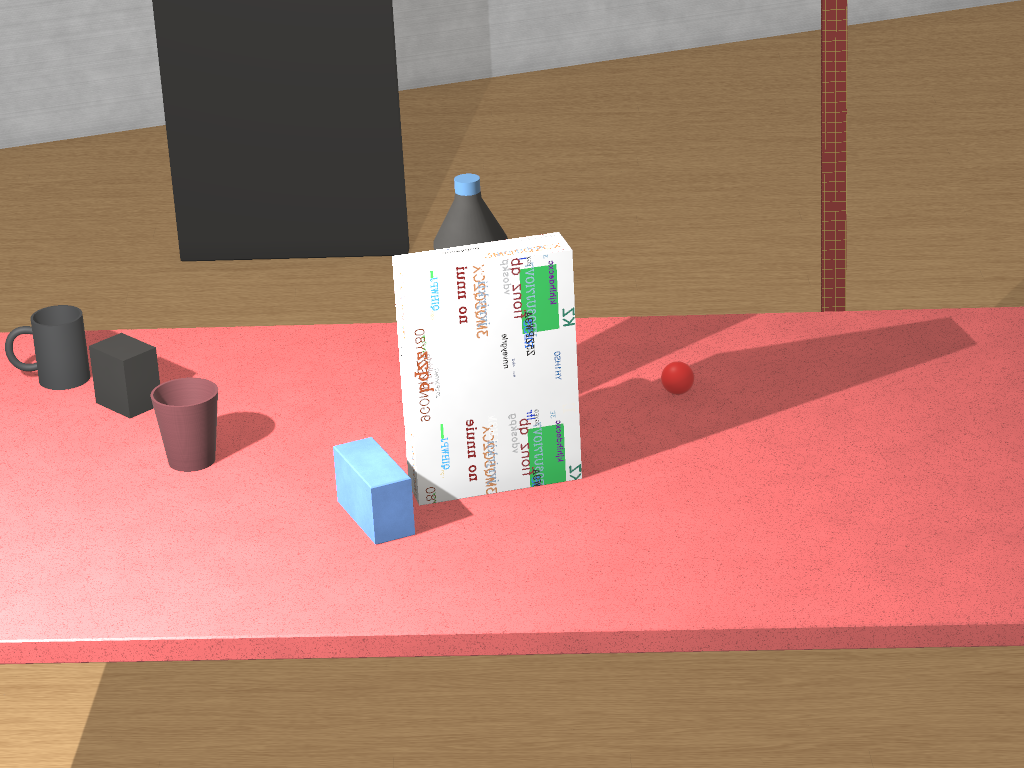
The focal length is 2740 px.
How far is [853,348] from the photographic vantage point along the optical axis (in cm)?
346.2

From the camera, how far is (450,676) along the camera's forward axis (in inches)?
169.02

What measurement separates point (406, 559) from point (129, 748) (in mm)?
1268

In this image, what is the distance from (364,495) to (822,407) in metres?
0.61

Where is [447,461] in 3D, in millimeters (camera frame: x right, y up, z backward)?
(-73, -88, -3123)

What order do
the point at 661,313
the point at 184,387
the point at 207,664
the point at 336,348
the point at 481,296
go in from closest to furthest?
1. the point at 481,296
2. the point at 184,387
3. the point at 336,348
4. the point at 207,664
5. the point at 661,313

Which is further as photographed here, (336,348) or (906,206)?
(906,206)

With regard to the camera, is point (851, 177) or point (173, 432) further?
point (851, 177)

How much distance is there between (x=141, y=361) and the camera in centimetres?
336.7

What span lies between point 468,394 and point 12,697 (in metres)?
1.49

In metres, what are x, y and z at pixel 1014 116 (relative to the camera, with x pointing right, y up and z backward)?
(1.174, 0.625, -6.409)

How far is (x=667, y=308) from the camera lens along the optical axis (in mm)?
5519

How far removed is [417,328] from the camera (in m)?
3.04

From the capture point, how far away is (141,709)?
4249mm

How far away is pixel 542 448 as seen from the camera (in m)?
3.15

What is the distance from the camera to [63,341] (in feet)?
11.28

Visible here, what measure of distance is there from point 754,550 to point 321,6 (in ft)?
9.30
